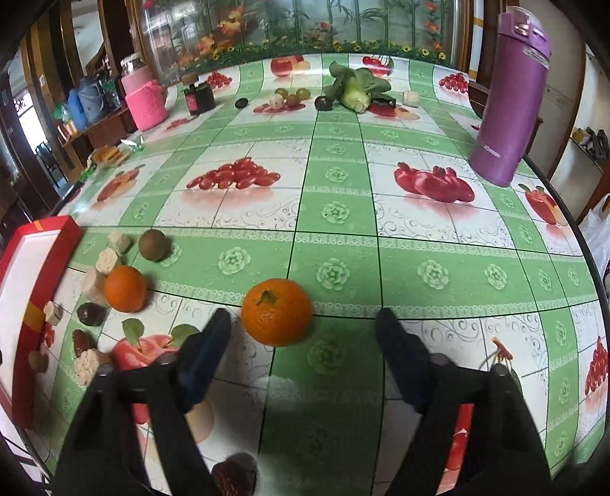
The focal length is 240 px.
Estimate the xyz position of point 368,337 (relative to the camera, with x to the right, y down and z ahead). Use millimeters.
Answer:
(36, 46, 117)

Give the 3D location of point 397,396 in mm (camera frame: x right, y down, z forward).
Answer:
(48, 73, 95)

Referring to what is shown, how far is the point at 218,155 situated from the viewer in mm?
243

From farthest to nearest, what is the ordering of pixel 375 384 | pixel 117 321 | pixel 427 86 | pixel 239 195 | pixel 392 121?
pixel 427 86, pixel 392 121, pixel 239 195, pixel 117 321, pixel 375 384

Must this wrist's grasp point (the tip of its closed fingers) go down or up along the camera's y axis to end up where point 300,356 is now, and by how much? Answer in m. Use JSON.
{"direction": "down", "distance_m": 0.018}

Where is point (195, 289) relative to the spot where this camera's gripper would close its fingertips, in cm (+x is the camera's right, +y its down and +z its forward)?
(-7.1, -1.2, 1.3)

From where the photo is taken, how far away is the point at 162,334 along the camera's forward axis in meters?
0.12

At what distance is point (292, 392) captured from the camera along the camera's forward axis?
0.10 metres

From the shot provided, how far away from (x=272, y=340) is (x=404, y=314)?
0.07 metres

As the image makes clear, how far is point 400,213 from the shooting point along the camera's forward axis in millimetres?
170

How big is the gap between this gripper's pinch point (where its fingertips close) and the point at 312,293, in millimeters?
14

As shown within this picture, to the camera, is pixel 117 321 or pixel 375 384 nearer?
pixel 375 384

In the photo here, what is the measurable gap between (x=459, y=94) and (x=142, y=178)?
0.64 meters

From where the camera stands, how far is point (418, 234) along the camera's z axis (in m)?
0.16

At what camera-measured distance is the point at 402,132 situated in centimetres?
26.0

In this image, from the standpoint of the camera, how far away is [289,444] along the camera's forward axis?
85mm

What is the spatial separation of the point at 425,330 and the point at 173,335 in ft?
0.49

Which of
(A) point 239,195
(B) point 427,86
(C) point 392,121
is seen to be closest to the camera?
(A) point 239,195

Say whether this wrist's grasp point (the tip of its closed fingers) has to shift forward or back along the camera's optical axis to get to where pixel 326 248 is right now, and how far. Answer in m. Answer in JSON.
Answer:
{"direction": "forward", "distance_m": 0.026}

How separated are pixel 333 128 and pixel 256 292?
9.57 inches

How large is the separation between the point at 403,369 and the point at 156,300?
152 mm

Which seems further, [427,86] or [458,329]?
[427,86]

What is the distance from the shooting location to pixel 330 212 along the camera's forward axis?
6.86 inches

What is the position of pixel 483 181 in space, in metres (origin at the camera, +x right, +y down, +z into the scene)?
(0.204, -0.079, 0.198)

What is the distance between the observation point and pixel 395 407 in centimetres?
9.1

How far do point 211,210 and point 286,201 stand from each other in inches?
2.54

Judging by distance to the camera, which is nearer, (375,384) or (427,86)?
(375,384)
